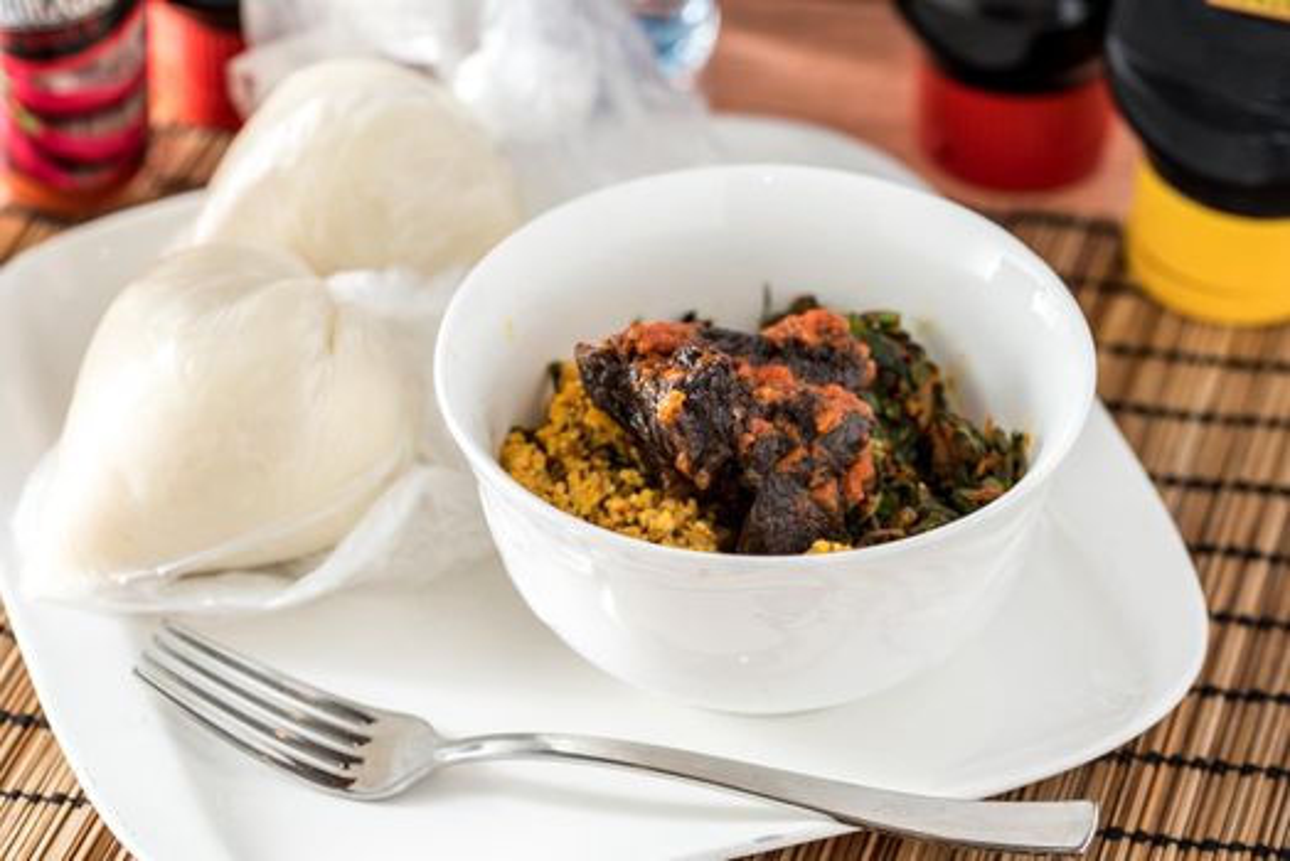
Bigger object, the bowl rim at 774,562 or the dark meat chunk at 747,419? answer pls The bowl rim comes out bigger.
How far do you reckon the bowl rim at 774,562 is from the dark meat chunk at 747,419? The distance is about 4.6 cm.
